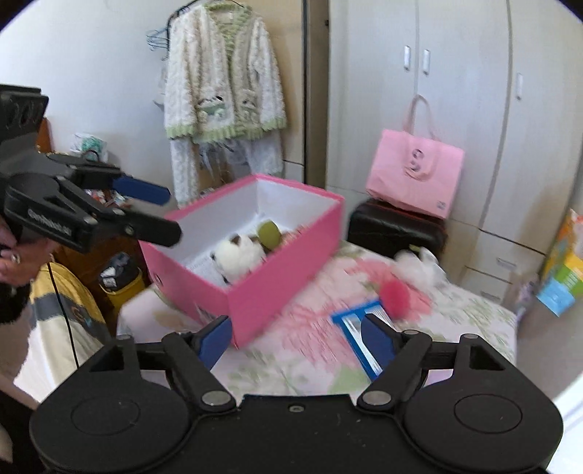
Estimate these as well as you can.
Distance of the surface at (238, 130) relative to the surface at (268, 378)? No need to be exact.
about 41 inches
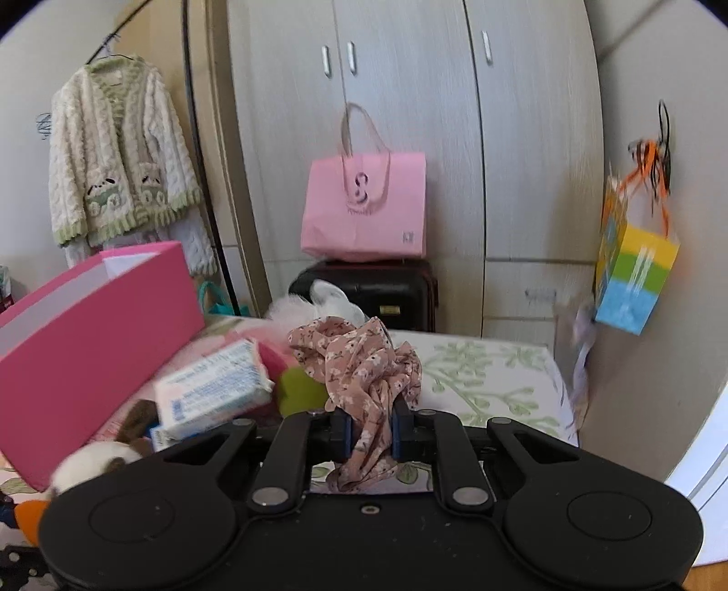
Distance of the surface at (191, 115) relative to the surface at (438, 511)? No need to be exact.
about 37 inches
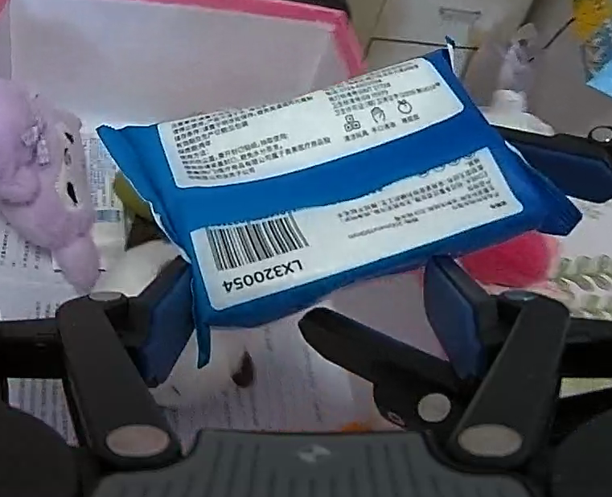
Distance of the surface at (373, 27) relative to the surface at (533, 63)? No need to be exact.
about 14 inches
